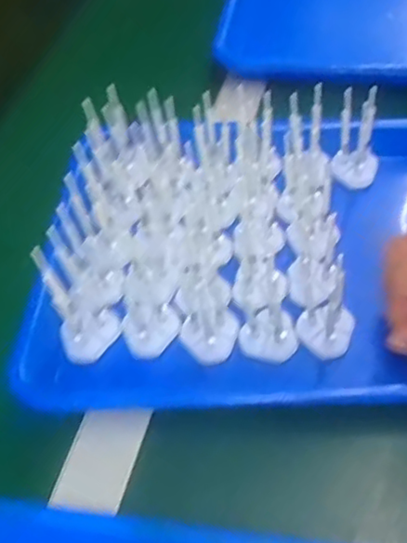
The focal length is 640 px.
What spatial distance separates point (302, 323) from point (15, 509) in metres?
0.192

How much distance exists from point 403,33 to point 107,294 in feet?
1.732

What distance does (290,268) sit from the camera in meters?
0.446

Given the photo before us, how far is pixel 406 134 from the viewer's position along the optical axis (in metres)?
0.507

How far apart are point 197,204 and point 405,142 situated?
18.0 centimetres

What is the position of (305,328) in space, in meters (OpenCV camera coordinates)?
(0.067, 0.037, 0.414)

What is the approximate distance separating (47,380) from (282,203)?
0.204 meters

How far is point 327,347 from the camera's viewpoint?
403 millimetres

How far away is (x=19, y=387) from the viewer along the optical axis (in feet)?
1.302

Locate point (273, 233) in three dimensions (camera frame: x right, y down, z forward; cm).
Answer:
(5.1, -2.7, 45.6)

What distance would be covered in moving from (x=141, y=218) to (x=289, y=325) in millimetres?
139

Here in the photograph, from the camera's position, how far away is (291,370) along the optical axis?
400mm

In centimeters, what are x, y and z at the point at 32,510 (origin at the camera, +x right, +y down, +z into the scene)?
(-8.7, 12.4, 35.5)

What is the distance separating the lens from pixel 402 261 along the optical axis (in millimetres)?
376

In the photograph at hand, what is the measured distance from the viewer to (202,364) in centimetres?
41.5

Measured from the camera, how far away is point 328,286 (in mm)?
433

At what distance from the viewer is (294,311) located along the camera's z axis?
0.432 metres

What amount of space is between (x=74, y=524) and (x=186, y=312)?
146mm
